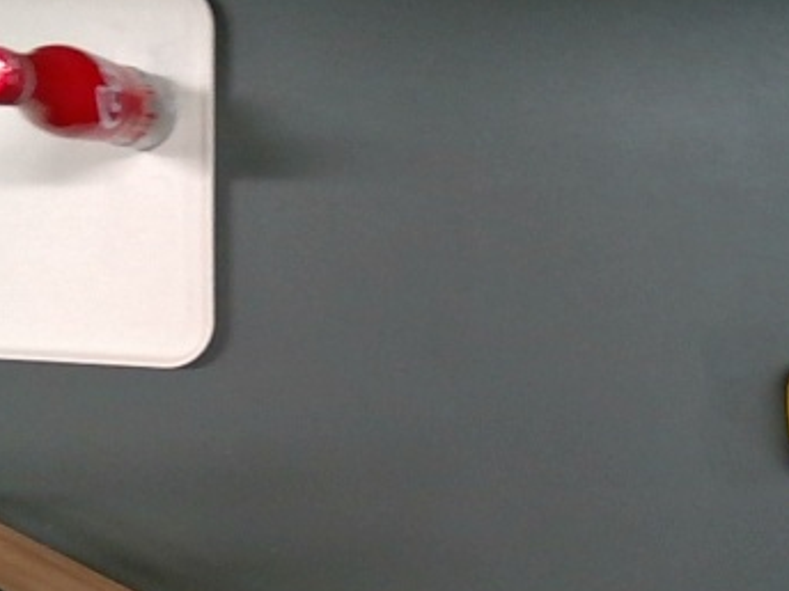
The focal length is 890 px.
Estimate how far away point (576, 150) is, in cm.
59.0
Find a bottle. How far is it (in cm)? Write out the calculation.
Location: (67, 90)
Endpoints: (52, 132), (79, 52)
Size in the image = sqrt((79 - 52)^2 + (132 - 52)^2) = 84 px
True size ≈ 4.8 cm
Depth = focal length * true size / size in the image = 890 * 4.8 / 84 = 50.9 cm
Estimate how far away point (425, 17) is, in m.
0.58
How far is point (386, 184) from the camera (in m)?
0.60
